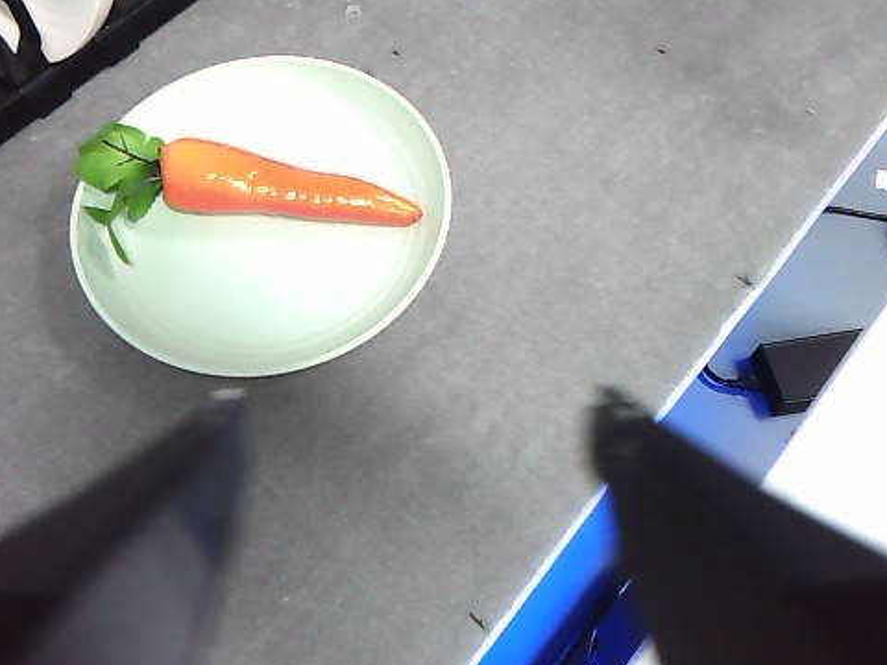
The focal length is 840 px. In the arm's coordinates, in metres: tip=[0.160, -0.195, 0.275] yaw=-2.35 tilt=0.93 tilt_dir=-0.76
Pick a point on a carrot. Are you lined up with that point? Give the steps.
Carrot: at (204, 176)
Going straight down, the gripper lands at: (441, 654)
Error right in the image: about -0.121 m
Error up in the image: about 0.225 m
Image right, in the arm's axes = (cos(yaw), sin(yaw)) = (cos(-2.35), sin(-2.35)) = (-0.703, -0.711)
Image up, in the arm's axes = (-sin(yaw), cos(yaw)) = (0.711, -0.703)
Move = error right * image right + error up * image up = -0.121 * (-0.703, -0.711) + 0.225 * (0.711, -0.703) = (0.245, -0.072) m
New position = tip + move = (0.160, -0.195) + (0.245, -0.072) = (0.405, -0.267) m
Distance to move = sqrt(0.245^2 + (-0.072)^2) = 0.255 m
Lined up (within 0.02 m)? 0.255 >= 0.02, so no
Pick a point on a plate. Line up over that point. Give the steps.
Plate: at (241, 296)
Going straight down, the gripper lands at: (441, 654)
Error right in the image: about -0.101 m
Error up in the image: about 0.168 m
Image right, in the arm's axes = (cos(yaw), sin(yaw)) = (cos(-2.35), sin(-2.35)) = (-0.703, -0.711)
Image up, in the arm's axes = (-sin(yaw), cos(yaw)) = (0.711, -0.703)
Move = error right * image right + error up * image up = -0.101 * (-0.703, -0.711) + 0.168 * (0.711, -0.703) = (0.190, -0.046) m
New position = tip + move = (0.160, -0.195) + (0.190, -0.046) = (0.350, -0.241) m
Distance to move = sqrt(0.190^2 + (-0.046)^2) = 0.195 m
Lined up before moving (within 0.02 m)? 0.195 >= 0.02, so no
